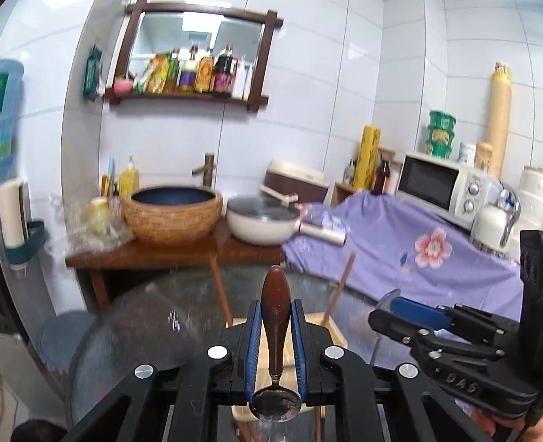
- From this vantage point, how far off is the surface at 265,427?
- I'd say 264 mm.
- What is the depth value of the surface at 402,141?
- Roughly 1135 mm.
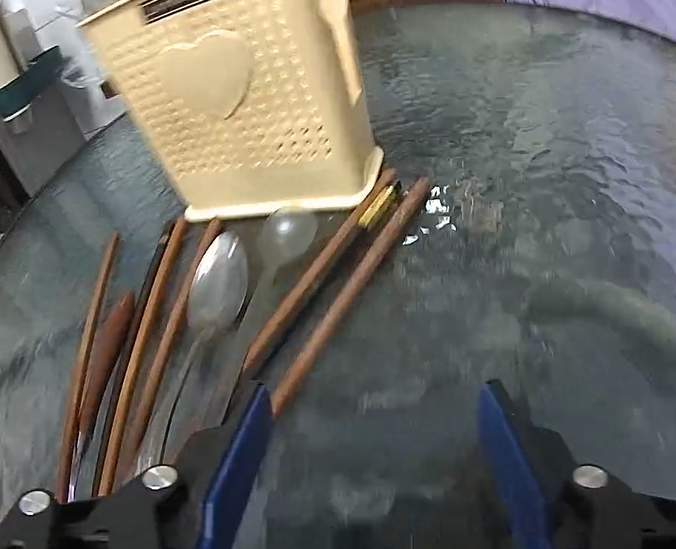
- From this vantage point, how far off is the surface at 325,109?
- I'd say 223 mm.
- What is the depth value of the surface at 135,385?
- Roughly 211 mm.
